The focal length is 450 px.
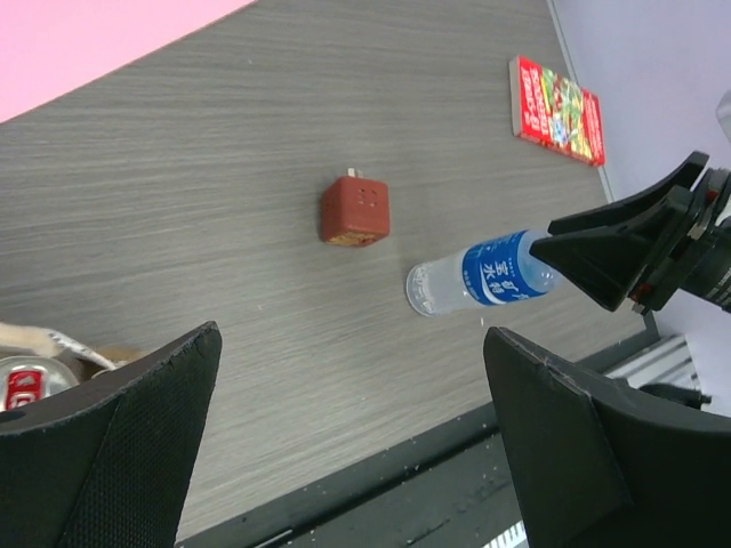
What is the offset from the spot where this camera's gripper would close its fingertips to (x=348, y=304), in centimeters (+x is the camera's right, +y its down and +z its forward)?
(-1.5, 1.1, 33.2)

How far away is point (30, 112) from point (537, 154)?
24.83 inches

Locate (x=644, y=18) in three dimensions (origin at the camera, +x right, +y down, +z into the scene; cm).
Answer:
(47.2, -43.8, 75.3)

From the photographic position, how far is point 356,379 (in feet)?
1.540

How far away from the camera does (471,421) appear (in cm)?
54.5

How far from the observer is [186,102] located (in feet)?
1.432

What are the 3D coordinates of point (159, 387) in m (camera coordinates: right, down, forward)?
(-0.047, 0.025, 0.101)

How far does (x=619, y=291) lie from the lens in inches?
12.97

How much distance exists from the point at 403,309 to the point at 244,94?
0.289 m

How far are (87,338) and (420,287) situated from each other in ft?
1.061

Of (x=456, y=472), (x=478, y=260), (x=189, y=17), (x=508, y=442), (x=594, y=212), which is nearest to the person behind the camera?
(x=508, y=442)

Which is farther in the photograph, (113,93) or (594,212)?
(113,93)

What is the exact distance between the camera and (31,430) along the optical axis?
2.47 inches

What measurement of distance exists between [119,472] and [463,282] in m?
0.388

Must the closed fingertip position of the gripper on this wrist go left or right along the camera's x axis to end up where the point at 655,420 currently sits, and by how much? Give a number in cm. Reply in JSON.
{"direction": "right", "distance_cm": 4.7}

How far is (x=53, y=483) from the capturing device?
2.60 inches

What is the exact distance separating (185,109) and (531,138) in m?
0.492

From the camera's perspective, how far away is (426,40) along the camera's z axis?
61.6 cm

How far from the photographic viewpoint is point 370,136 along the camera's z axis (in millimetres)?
538

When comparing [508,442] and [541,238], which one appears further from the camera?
[541,238]

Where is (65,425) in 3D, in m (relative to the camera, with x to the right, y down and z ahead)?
(-0.047, 0.023, 0.069)

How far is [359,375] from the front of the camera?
0.472 meters

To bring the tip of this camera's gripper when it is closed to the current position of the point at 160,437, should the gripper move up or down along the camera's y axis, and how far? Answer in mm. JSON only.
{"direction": "down", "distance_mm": 19}

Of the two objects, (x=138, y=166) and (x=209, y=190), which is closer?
(x=138, y=166)

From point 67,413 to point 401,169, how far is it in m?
0.509

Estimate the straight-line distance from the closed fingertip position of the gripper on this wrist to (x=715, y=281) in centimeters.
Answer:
27.0

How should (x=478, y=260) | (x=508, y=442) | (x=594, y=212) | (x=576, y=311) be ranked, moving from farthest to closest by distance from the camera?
(x=576, y=311), (x=478, y=260), (x=594, y=212), (x=508, y=442)
